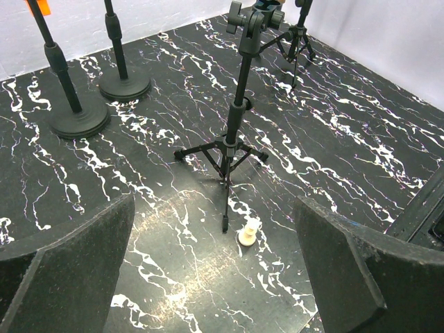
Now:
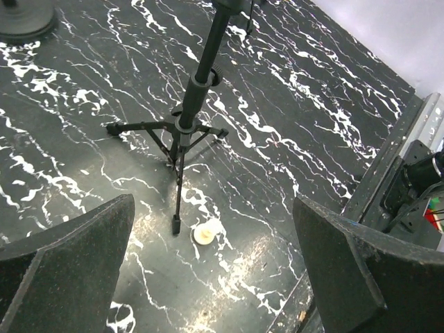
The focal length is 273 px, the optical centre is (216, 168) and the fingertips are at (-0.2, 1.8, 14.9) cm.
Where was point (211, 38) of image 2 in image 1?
[241, 73]
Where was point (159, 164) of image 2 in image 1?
[214, 181]
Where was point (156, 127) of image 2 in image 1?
[210, 147]
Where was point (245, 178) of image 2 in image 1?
[285, 197]
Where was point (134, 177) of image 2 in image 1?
[195, 190]
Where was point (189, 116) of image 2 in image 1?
[232, 133]
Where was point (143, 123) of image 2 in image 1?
[200, 145]
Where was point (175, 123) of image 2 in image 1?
[223, 141]
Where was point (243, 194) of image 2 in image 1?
[284, 210]
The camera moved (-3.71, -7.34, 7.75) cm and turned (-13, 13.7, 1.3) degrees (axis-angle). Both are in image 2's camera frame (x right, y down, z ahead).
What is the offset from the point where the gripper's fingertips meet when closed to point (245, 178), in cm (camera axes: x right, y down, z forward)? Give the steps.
In image 1: (285, 197)
Lens distortion: small
With the camera's turn undone = (285, 197) rotated by (13, -13.7, -1.3) degrees = (218, 134)
Parallax in y = 134 - 178 = -44 px
Pixels from centre = 134 - 168 = -34 px
Depth = (focal length · move down - pixels from centre · move ahead) / parallax = (273 · (-7.34) - (-34) · 7.75) / (-44) = (-2003.82 - (-263.5)) / (-44) = -1740.32 / (-44) = 39.6 cm
Right of the camera = (x - centre x) · depth / focal length = (245 - 216) · 39.6 / 273 = 4.2 cm
Down from the camera = (y - centre y) · depth / focal length = (178 - 168) · 39.6 / 273 = 1.5 cm
From the fingertips = (right, down, depth) - fingertips = (4.2, 1.5, 39.6) - (-0.2, 1.8, 14.9) = (4.4, -0.3, 24.7) cm
If I closed now, would that point be between the fingertips? no
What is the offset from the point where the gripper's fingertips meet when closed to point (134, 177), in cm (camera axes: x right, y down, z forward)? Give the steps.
In image 1: (195, 190)
Lens distortion: small
With the camera's turn undone = (195, 190) rotated by (13, -13.7, -1.3) degrees = (126, 128)
Parallax in y = 128 - 177 = -49 px
Pixels from centre = 128 - 168 = -40 px
Depth = (focal length · move down - pixels from centre · move ahead) / parallax = (273 · (-7.34) - (-40) · 7.75) / (-49) = (-2003.82 - (-310)) / (-49) = -1693.82 / (-49) = 34.6 cm
Right of the camera = (x - centre x) · depth / focal length = (134 - 216) · 34.6 / 273 = -10.4 cm
Down from the camera = (y - centre y) · depth / focal length = (177 - 168) · 34.6 / 273 = 1.1 cm
From the fingertips = (right, down, depth) - fingertips = (-10.4, 1.1, 34.6) - (-0.2, 1.8, 14.9) = (-10.2, -0.7, 19.7) cm
If I closed now, would that point be between the fingertips? no
